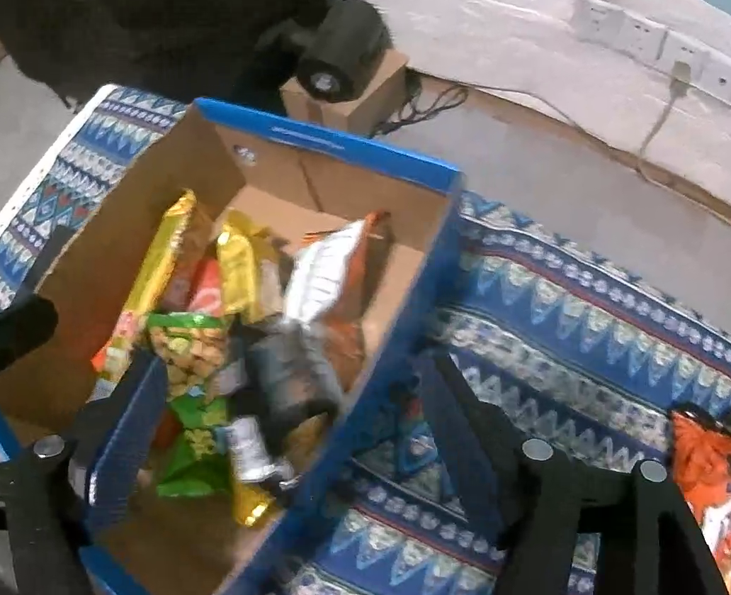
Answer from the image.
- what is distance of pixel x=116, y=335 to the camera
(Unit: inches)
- Somewhere near 11 in.
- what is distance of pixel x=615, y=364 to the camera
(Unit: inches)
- Somewhere near 12 in.
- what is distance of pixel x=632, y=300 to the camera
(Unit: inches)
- Somewhere near 12 in.
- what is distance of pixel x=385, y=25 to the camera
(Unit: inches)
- Somewhere near 32 in.
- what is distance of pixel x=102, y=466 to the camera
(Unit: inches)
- Somewhere near 3 in.
